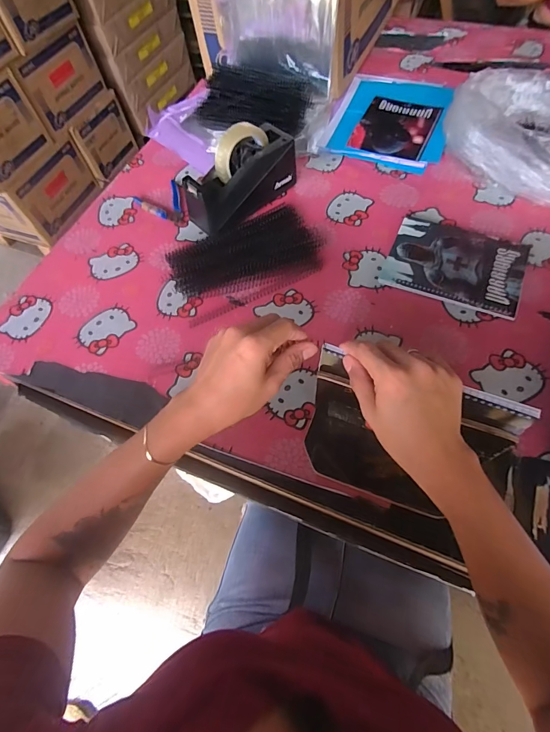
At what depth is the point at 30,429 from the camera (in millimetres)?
1581

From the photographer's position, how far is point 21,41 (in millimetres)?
1522

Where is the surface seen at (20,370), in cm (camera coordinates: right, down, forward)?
(-38.2, 0.6, 59.0)

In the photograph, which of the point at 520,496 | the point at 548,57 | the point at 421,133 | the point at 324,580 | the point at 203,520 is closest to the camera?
the point at 520,496

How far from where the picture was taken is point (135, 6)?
6.353ft

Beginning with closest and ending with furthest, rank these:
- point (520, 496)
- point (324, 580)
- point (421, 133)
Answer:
point (520, 496) → point (324, 580) → point (421, 133)

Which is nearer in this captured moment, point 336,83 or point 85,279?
point 85,279

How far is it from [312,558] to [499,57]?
117.5cm

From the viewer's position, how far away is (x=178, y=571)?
4.260 feet

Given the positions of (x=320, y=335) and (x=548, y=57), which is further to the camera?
(x=548, y=57)

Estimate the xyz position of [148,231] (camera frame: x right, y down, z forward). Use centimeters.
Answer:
(-23.5, -25.1, 71.4)

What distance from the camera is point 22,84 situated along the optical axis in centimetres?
157.8

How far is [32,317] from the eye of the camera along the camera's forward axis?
25.16 inches

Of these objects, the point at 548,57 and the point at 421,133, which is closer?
the point at 421,133

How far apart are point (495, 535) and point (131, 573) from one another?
51.58 inches

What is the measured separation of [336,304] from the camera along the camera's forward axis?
596 millimetres

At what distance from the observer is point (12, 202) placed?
5.571ft

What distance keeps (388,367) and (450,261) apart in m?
0.374

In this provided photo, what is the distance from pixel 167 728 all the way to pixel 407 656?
389mm

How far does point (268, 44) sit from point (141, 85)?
1819 mm

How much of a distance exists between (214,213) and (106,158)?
1834 mm

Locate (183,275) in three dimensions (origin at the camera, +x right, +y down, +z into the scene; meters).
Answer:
(-0.149, -0.148, 0.630)

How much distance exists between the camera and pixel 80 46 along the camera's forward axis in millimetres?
1752
